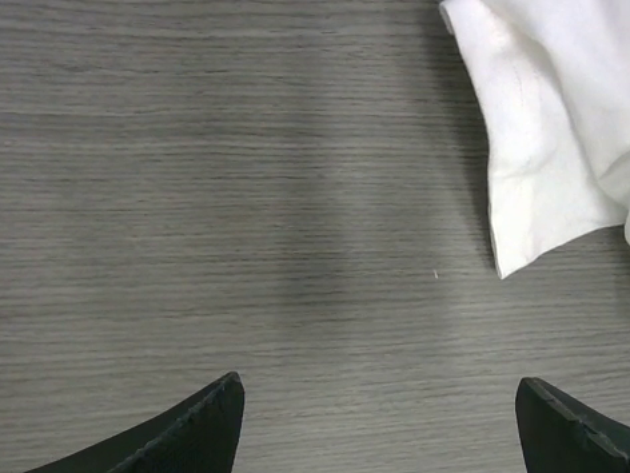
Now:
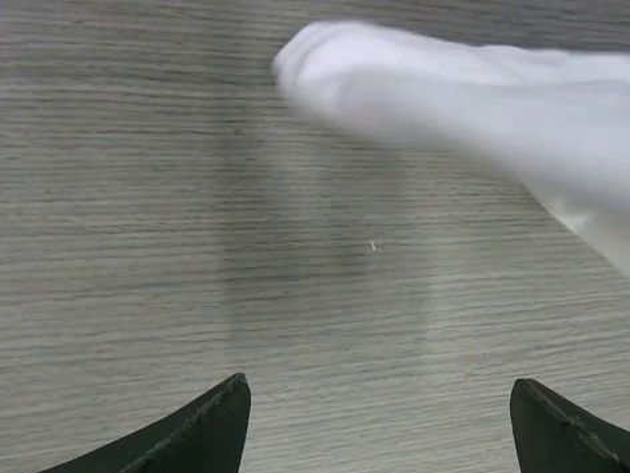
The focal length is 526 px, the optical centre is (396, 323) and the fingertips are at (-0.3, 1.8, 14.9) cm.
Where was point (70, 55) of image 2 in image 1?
[190, 118]
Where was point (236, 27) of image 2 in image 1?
[323, 90]
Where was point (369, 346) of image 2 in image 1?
[430, 366]
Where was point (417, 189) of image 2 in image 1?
[476, 224]
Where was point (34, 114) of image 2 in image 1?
[160, 165]
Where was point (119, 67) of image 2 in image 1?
[227, 126]
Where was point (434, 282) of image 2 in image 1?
[491, 308]
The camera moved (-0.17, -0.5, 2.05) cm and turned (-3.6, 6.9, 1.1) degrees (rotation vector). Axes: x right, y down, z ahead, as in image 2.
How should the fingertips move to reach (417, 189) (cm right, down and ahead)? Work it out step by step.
Match in image 1: (476, 224)
Lens distortion: small
Corrected for the turn = (476, 224) rotated by (3.6, -6.9, -1.1) degrees = (410, 190)
Shift in x = 410 - 417 = -7 px, too small to triangulate
Depth by eye ≈ 19.4 cm
Right of the camera = (x - centre x) * depth / focal length = (417 - 396) * 19.4 / 526 = 0.8 cm
Down from the camera = (y - centre y) * depth / focal length = (189 - 323) * 19.4 / 526 = -4.9 cm
From the fingertips = (right, down, depth) - fingertips = (0.8, -4.9, 19.4) - (-0.3, 1.8, 14.9) = (1.1, -6.7, 4.5) cm
Would the fingertips close on that exact spot? no
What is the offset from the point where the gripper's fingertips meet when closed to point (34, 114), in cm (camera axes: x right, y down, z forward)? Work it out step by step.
Match in image 1: (160, 165)
Lens distortion: too large to triangulate
Depth by eye ≈ 15.1 cm
Right of the camera ≈ -10.6 cm
Down from the camera ≈ -6.1 cm
From the fingertips = (right, down, depth) - fingertips = (-10.6, -6.1, 15.1) - (-0.3, 1.8, 14.9) = (-10.3, -7.9, 0.2) cm
Would the fingertips close on that exact spot? no
